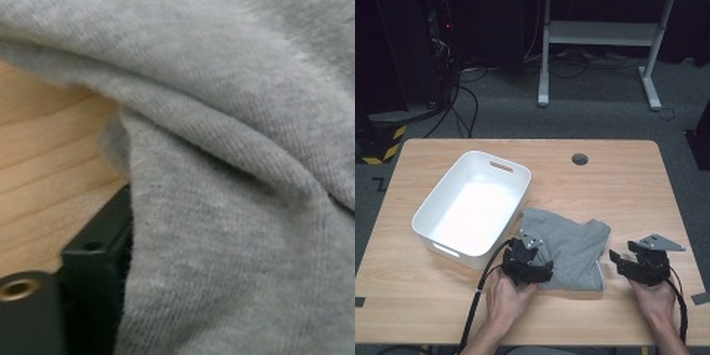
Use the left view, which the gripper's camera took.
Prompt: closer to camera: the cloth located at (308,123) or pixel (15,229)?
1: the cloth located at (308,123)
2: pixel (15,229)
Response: 1

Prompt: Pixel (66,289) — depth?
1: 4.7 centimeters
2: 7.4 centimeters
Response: 2

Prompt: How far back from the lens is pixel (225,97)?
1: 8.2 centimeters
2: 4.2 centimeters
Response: 1

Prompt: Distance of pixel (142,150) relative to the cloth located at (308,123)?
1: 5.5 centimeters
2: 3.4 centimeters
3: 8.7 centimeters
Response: 2

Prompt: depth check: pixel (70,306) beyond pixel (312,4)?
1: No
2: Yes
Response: 1

